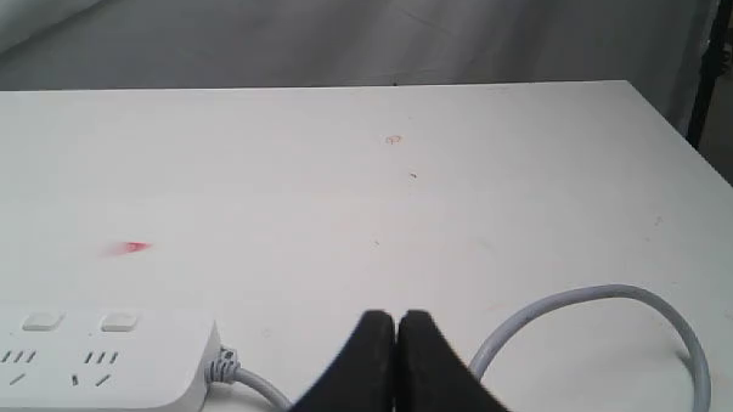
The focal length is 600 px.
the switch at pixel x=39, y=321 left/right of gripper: left
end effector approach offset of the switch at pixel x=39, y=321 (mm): 191
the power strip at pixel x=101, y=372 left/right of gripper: left
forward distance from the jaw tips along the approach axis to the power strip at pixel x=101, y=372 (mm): 156
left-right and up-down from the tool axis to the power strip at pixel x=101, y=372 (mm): left by 142, then down by 105
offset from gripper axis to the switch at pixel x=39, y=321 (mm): left by 189, then down by 96
